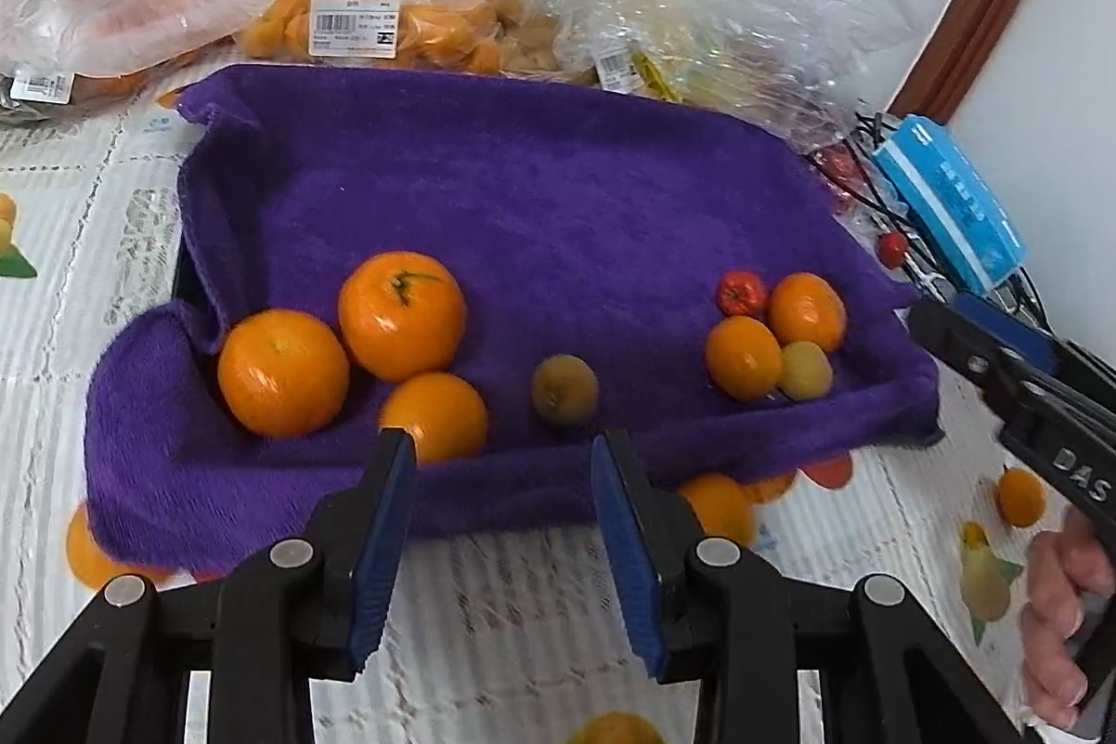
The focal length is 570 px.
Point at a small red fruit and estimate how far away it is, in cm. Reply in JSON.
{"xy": [741, 294], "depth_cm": 25.1}
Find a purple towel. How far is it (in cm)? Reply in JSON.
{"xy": [513, 195], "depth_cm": 27.9}
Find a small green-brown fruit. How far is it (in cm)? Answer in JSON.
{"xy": [564, 390], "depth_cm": 19.0}
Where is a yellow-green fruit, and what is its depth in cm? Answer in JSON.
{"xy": [806, 372], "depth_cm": 22.6}
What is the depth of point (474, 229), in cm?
25.6
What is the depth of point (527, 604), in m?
0.17
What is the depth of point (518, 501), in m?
0.16
